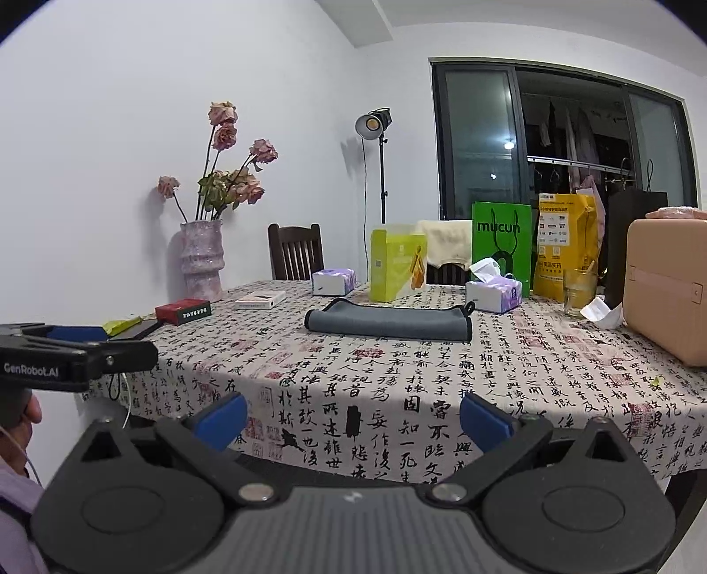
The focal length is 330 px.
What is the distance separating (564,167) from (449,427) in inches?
136.57

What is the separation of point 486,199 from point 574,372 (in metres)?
2.195

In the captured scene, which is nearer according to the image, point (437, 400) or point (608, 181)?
point (437, 400)

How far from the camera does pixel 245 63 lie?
3.274 ft

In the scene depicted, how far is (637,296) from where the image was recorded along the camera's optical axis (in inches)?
18.89

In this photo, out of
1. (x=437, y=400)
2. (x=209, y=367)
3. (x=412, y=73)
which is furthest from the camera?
(x=412, y=73)

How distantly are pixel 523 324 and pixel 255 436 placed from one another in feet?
1.737

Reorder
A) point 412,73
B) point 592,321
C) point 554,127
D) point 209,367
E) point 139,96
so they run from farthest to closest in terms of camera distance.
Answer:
point 554,127
point 412,73
point 139,96
point 592,321
point 209,367

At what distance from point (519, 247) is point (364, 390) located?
2.306 ft

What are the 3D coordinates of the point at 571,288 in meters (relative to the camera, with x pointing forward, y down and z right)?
(0.635, -0.064, 0.492)

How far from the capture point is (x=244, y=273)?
4.006 feet

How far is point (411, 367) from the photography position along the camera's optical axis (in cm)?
43.3

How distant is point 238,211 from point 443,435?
1.101 meters

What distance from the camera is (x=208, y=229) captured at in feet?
2.720

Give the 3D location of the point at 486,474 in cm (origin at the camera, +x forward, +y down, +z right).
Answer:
(6.0, 3.4, 2.8)

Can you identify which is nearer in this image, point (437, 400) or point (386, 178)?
point (437, 400)

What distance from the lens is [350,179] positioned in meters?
2.157

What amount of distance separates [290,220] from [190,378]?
1.183 metres

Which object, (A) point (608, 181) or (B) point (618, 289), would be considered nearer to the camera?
(B) point (618, 289)

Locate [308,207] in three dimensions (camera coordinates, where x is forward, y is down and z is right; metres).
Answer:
(1.654, -0.576, -0.252)

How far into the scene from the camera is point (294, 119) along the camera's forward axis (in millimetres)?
1416

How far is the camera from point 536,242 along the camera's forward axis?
2.782ft

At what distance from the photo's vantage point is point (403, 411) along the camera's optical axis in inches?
13.84
